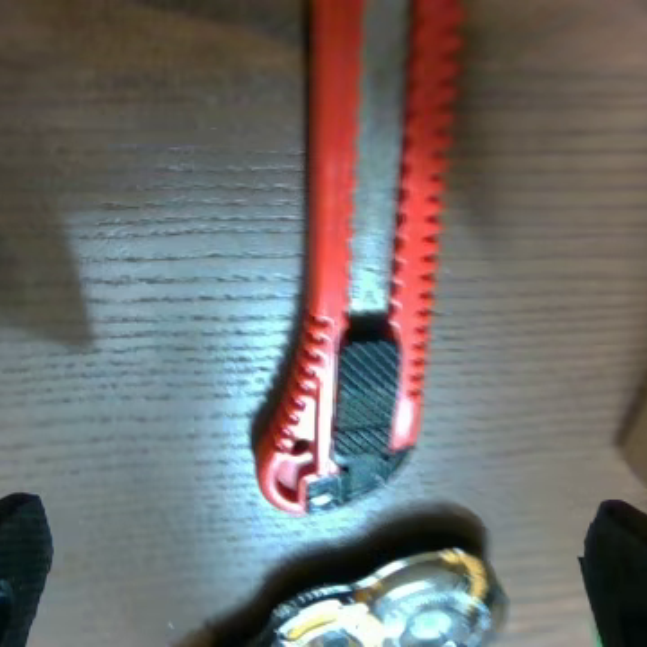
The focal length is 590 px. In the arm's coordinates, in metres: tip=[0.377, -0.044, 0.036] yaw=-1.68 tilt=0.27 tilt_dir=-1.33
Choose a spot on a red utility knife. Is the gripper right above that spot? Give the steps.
Red utility knife: at (342, 428)
Going straight down, the gripper lands at: (263, 404)
Error right in the image ≈ 0.018 m
Error up in the image ≈ -0.005 m
Image right, in the arm's axes = (cos(yaw), sin(yaw)) = (cos(-1.68), sin(-1.68)) = (-0.109, -0.994)
Image up, in the arm's axes = (-sin(yaw), cos(yaw)) = (0.994, -0.109)
Move = error right * image right + error up * image up = 0.018 * (-0.109, -0.994) + (-0.005) * (0.994, -0.109) = (-0.007, -0.017) m
Target = tip + move = (0.377, -0.044) + (-0.007, -0.017) = (0.370, -0.061) m
Length of the move = sqrt((-0.007)^2 + (-0.017)^2) = 0.018 m
Lined up (within 0.02 m)? 0.018 < 0.02, so yes
